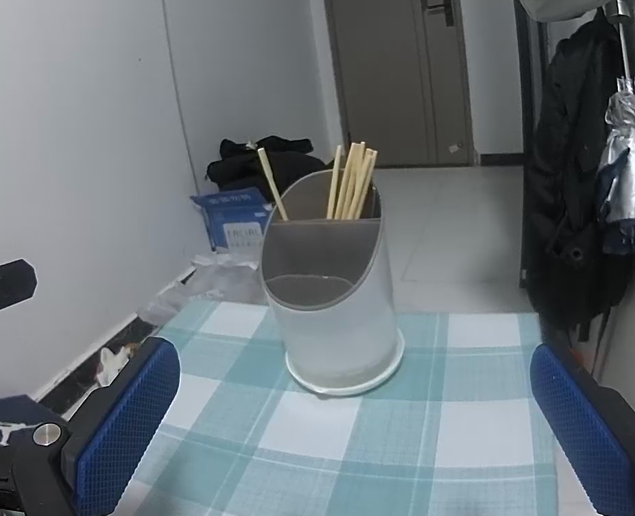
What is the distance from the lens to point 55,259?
3.189 ft

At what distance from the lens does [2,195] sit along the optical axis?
31.94 inches

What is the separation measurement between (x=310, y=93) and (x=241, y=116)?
799 mm

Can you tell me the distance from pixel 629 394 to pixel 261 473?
0.522 metres

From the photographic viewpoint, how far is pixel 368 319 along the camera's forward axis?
1.104ft

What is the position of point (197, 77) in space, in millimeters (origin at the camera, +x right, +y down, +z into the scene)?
(-467, -671, 1458)

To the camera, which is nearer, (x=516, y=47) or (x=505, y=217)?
(x=505, y=217)

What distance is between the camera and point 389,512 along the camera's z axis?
253 millimetres

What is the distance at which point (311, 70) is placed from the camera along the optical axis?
2.380 m

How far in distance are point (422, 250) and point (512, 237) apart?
35.2 cm

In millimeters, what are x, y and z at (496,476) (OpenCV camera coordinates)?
(123, 160, 255)

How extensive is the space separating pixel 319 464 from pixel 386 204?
1.821m

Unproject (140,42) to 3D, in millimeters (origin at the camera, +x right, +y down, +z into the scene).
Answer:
(-593, -677, 1163)

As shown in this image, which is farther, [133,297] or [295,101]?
[295,101]

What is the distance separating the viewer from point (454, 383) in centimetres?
35.1

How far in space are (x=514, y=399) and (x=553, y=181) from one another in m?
0.322

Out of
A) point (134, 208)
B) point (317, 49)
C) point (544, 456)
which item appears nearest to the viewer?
point (544, 456)

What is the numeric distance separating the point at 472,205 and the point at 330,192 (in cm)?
164.1

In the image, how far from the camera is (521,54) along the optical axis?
0.860 meters

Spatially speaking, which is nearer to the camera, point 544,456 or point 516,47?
point 544,456

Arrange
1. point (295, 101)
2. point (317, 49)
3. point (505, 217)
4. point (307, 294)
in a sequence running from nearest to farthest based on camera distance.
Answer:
point (307, 294) < point (505, 217) < point (295, 101) < point (317, 49)

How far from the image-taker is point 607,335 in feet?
1.996

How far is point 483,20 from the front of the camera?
6.560 ft
